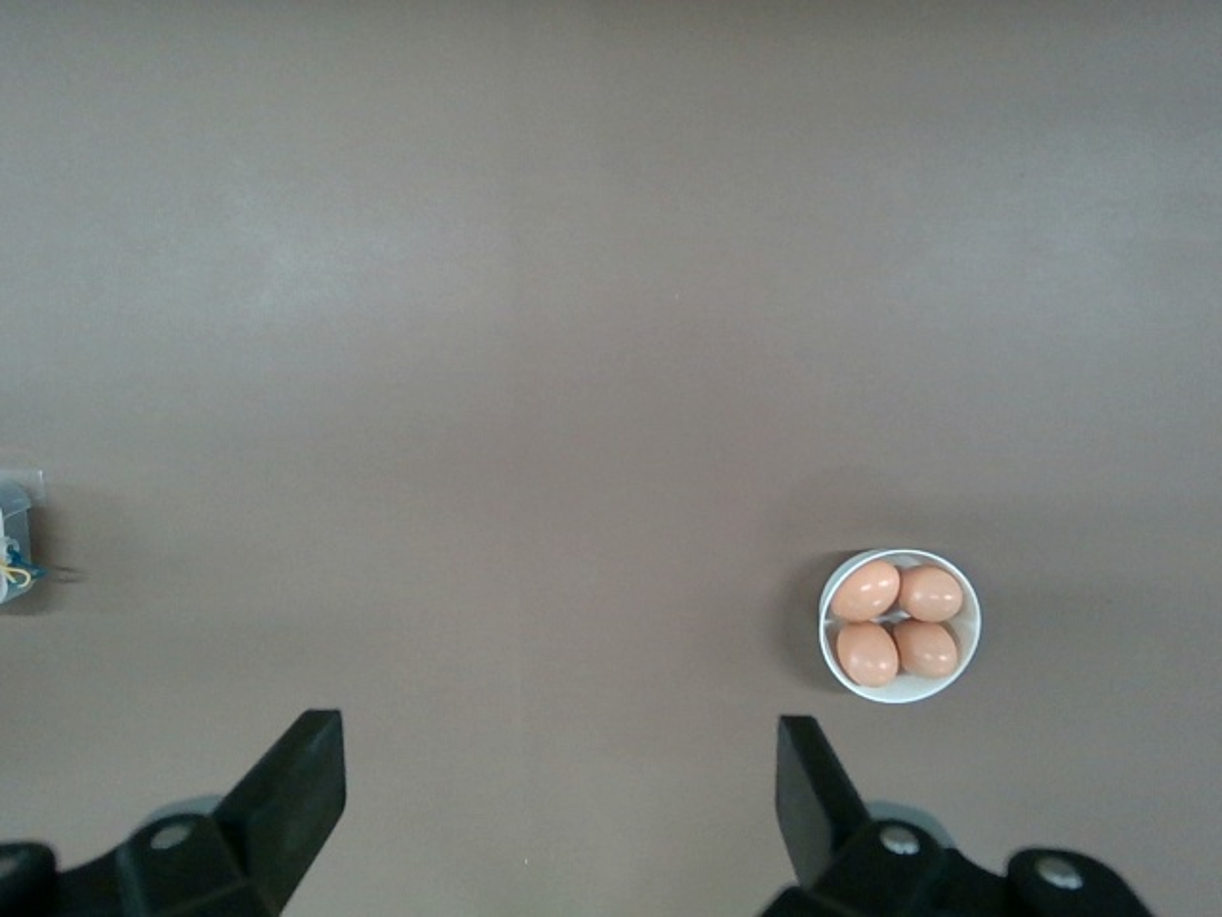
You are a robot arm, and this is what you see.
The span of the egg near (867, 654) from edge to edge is four centimetres.
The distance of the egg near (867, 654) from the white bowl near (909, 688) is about five centimetres.
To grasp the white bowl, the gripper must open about twelve centimetres.
